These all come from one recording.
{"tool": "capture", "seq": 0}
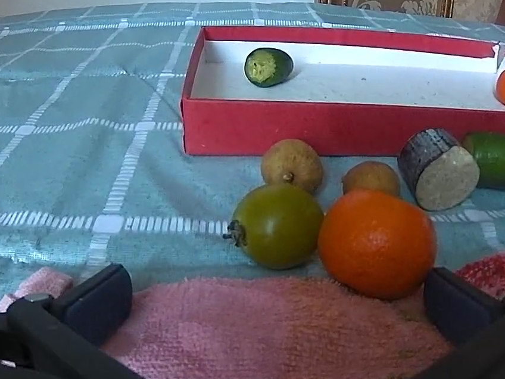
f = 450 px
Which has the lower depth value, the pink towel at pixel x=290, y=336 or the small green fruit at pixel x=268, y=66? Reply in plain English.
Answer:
Checking the pink towel at pixel x=290, y=336 against the small green fruit at pixel x=268, y=66, the one with less depth is the pink towel.
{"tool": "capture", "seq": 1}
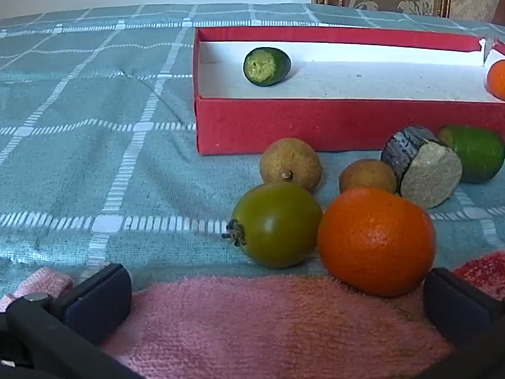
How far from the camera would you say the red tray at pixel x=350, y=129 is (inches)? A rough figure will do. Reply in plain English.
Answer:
The image puts the red tray at pixel x=350, y=129 at a depth of 10 in.
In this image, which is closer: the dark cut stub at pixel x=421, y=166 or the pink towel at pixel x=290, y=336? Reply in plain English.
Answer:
Of the two, the dark cut stub at pixel x=421, y=166 and the pink towel at pixel x=290, y=336, the one nearest the camera is the pink towel.
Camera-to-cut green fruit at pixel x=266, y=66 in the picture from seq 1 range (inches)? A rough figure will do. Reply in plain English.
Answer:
The cut green fruit at pixel x=266, y=66 in the picture from seq 1 sits 13 in from the camera.
